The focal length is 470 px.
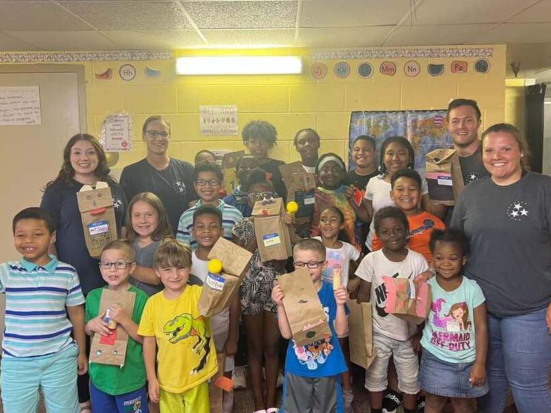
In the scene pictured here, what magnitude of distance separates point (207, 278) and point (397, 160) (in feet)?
5.07

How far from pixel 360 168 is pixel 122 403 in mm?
1983

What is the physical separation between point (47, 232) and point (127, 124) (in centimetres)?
136

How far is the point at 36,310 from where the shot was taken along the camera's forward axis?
6.86 ft

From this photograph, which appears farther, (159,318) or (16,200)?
(16,200)

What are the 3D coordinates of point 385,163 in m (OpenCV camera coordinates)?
(0.71, -0.28, 3.01)

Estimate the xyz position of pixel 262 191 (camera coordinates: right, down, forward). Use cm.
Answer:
(-8, -9, 300)

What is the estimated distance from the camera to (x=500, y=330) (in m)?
2.12

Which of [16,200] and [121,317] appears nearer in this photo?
[121,317]

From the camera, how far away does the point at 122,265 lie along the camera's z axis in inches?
85.8

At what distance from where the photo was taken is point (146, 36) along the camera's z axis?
116 inches

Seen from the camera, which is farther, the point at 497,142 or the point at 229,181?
the point at 229,181

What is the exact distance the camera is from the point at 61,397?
210 cm

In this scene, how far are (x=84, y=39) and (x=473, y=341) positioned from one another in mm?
2845

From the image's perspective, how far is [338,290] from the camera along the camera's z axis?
1.99 metres

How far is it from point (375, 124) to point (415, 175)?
0.78 metres

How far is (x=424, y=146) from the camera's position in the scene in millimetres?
3286

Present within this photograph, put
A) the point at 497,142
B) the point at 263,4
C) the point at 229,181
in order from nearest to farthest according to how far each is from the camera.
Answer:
the point at 497,142 → the point at 263,4 → the point at 229,181

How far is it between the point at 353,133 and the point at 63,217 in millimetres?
1922

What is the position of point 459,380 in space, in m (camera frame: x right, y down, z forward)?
(0.81, 0.77, 2.09)

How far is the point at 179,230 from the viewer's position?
9.15 ft

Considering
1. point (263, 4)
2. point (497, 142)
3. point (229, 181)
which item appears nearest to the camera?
point (497, 142)

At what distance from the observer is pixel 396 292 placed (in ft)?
6.75
